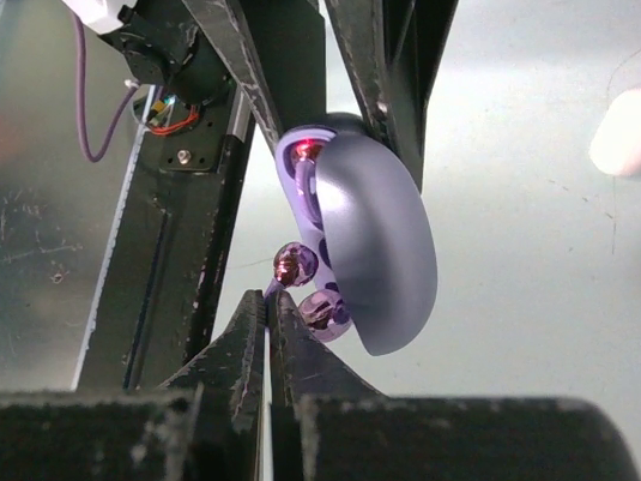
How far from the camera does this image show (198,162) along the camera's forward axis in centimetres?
51.6

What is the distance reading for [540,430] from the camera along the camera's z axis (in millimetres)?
35

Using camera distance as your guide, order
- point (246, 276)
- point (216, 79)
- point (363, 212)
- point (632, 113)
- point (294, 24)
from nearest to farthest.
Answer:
point (363, 212) → point (294, 24) → point (632, 113) → point (246, 276) → point (216, 79)

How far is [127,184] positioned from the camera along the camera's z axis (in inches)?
21.76

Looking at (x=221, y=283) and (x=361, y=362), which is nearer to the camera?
(x=361, y=362)

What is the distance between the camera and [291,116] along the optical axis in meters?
0.16

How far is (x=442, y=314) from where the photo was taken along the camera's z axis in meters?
0.41

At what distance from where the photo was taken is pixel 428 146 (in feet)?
1.47

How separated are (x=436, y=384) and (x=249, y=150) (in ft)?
0.92

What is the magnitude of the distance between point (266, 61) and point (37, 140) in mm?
603

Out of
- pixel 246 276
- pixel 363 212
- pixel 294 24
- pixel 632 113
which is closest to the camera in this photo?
pixel 363 212

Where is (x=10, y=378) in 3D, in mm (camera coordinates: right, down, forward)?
(-344, 153, 537)

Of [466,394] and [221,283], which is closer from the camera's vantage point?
[466,394]

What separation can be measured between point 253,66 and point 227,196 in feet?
1.22

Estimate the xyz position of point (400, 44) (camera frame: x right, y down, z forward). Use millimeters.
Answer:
(21, -52, 141)

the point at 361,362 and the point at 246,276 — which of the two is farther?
the point at 246,276

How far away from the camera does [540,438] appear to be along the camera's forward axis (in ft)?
0.11

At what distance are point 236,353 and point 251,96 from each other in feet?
0.28

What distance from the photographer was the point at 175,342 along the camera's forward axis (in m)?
0.48

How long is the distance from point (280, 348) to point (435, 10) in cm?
11.2

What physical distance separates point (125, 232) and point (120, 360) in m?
0.13

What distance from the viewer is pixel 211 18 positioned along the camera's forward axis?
14.0cm

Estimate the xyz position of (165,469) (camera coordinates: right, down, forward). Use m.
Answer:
(-0.010, 0.014, 0.031)
